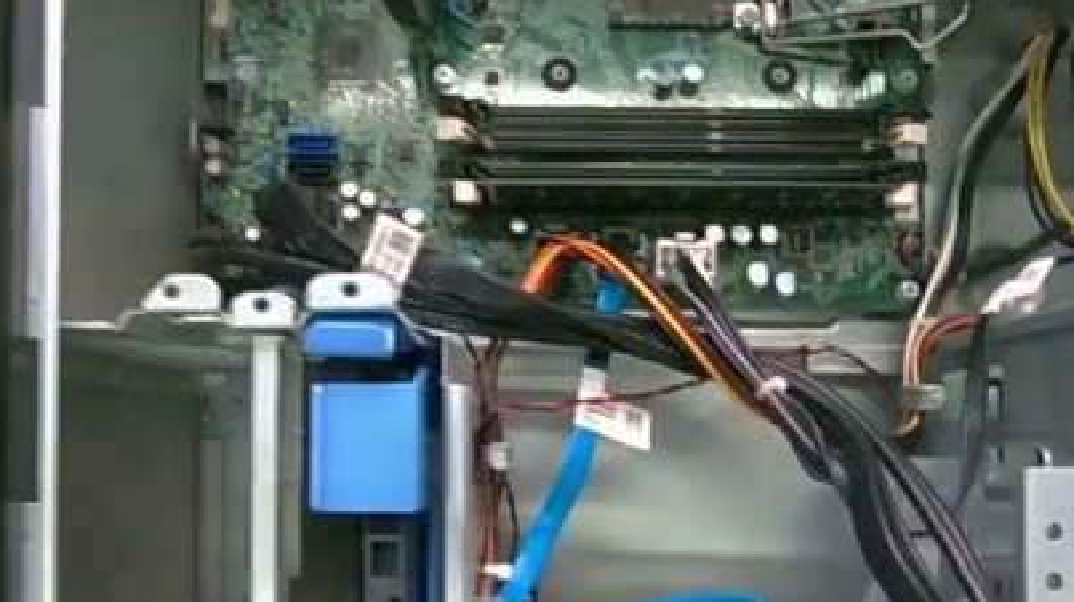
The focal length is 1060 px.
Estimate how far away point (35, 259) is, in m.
0.202
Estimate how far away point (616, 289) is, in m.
0.319
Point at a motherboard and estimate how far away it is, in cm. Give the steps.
Location: (622, 1)
Edge pixels: (206, 37), (942, 37)
Size in pixels = 942 - 206 = 736 px
Real size ≈ 24.6 cm
Distance = focal length × real size / size in pixels = 1060 × 24.6 / 736 = 35.4 cm
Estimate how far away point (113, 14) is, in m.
0.274
